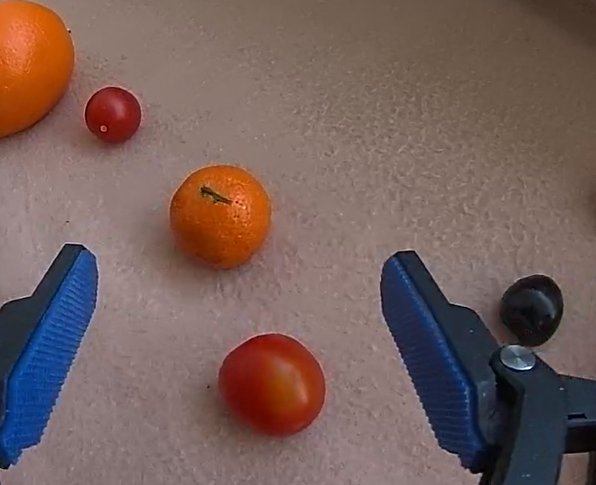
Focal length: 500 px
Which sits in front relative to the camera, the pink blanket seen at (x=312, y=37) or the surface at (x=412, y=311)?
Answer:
The surface at (x=412, y=311) is nearer the lens.
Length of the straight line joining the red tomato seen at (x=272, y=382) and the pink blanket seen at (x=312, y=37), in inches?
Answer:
Roughly 6.4 inches in a straight line.
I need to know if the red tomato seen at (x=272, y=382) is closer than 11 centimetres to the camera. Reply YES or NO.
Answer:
NO
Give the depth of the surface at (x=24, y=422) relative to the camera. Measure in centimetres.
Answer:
Its depth is about 7.0 centimetres.
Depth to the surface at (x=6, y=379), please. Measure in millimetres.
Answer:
69 millimetres, roughly.
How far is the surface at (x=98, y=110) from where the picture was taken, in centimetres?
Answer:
Maybe 19.5 centimetres.
